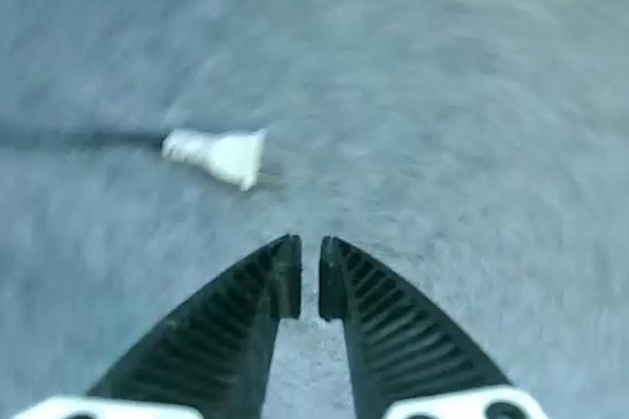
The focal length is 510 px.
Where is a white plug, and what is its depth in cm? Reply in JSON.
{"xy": [229, 155], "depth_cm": 22.4}
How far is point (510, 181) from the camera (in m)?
0.246
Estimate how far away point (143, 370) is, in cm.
8.2
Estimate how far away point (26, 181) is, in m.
0.213
